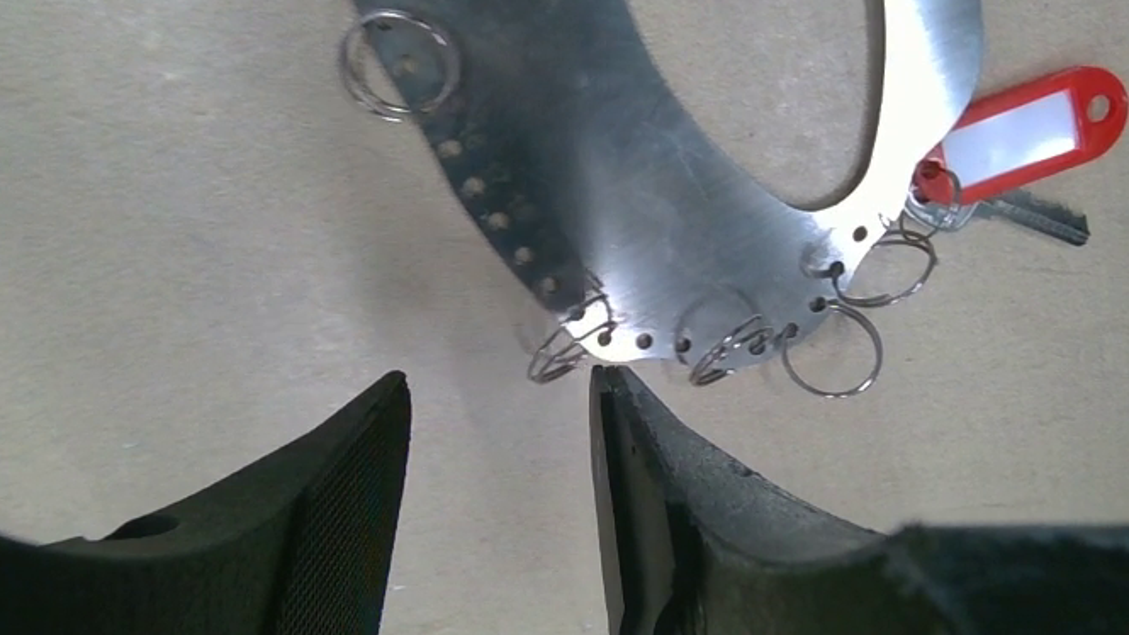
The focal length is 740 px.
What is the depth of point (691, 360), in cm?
18.1
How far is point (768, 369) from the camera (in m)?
0.185
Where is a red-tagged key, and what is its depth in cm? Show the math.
Location: (1044, 126)
Opposite edges: (915, 174), (1127, 96)
Span in pixels = √((1127 − 915)² + (174 − 96)²) = 226 px
Physical span ≈ 5.2 cm
Distance from the camera = focal length × physical span ÷ span in pixels = 740 × 5.2 ÷ 226 = 17.0 cm
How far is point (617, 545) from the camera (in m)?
0.128
